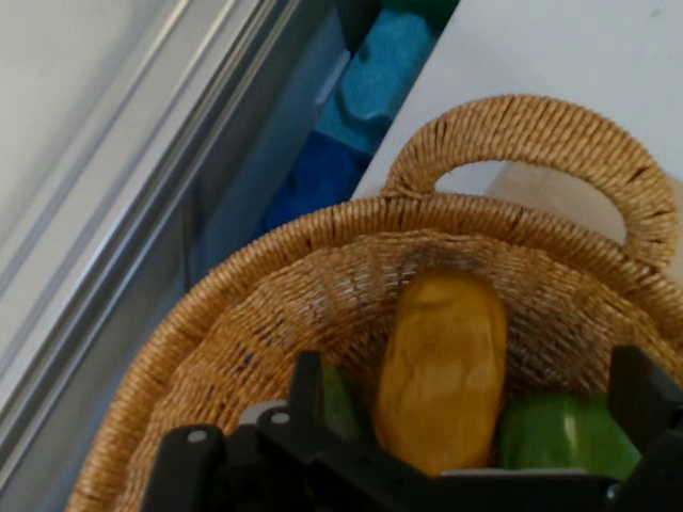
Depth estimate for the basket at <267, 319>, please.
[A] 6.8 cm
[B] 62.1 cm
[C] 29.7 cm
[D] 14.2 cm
[C]
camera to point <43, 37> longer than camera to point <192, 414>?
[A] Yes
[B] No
[A]
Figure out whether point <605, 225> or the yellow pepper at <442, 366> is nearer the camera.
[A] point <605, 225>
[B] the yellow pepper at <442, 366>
[B]
